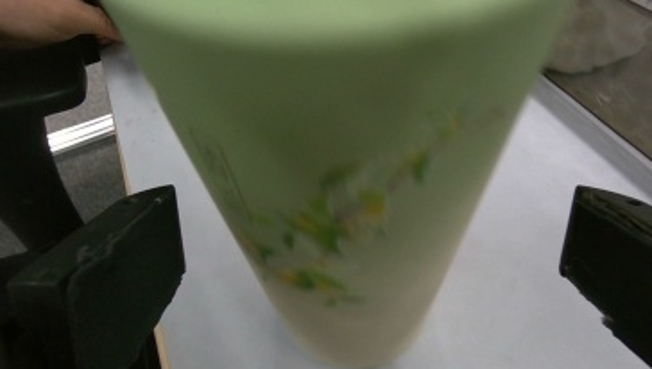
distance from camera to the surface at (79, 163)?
About 1083 millimetres from the camera.
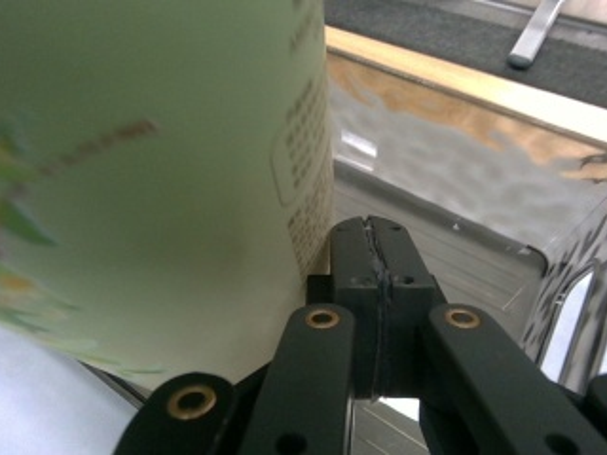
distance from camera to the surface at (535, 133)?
About 156 millimetres from the camera.
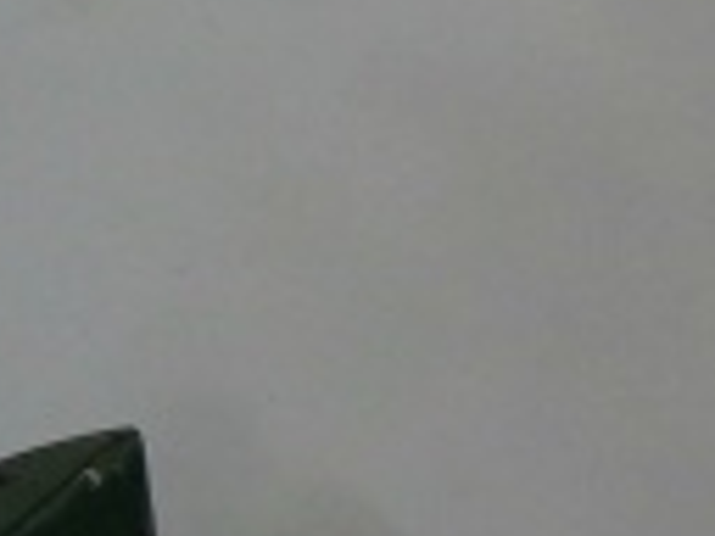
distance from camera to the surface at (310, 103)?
About 128 millimetres from the camera.
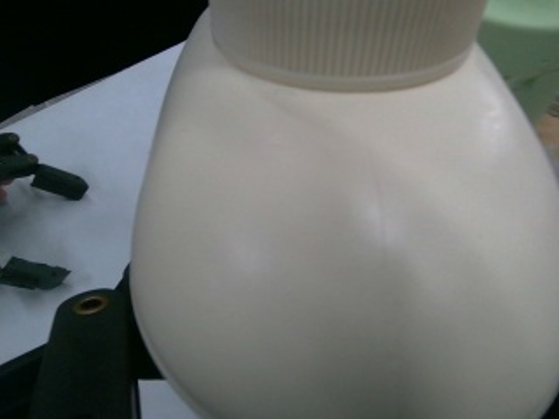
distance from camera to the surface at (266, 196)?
About 62 millimetres from the camera.
